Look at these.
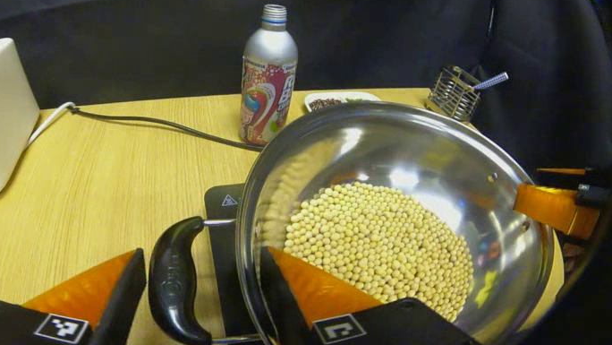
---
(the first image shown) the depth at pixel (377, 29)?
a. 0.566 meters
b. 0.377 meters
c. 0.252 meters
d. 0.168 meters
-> a
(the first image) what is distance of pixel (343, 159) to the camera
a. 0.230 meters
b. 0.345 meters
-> a
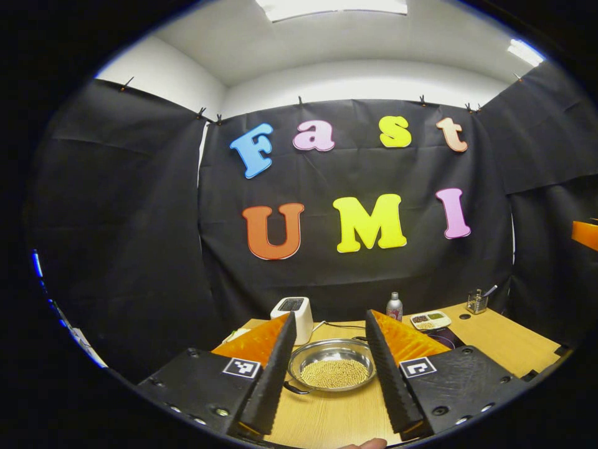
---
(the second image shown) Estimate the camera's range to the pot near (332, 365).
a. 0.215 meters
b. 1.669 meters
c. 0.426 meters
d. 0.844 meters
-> c
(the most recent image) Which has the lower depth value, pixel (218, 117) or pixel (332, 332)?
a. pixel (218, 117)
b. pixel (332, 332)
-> b
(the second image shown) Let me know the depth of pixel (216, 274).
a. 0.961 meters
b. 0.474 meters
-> a
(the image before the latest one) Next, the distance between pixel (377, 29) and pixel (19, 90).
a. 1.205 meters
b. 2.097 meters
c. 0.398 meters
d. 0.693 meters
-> d
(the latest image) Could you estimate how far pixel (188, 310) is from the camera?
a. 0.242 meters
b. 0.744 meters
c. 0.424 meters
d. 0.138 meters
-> b
